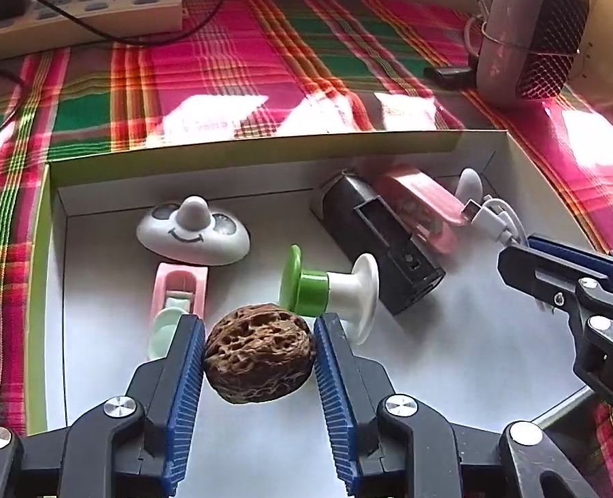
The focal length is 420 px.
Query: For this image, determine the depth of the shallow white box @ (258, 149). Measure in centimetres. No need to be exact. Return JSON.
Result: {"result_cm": 17}
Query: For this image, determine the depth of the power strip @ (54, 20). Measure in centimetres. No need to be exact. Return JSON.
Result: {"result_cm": 24}
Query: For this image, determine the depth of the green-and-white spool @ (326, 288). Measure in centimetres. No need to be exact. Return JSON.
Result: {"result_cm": 15}
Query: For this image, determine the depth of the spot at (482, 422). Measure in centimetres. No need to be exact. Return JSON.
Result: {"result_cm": 15}
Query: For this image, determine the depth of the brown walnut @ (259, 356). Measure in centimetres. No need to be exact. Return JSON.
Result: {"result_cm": 10}
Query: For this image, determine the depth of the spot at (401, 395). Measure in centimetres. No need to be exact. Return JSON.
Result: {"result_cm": 9}
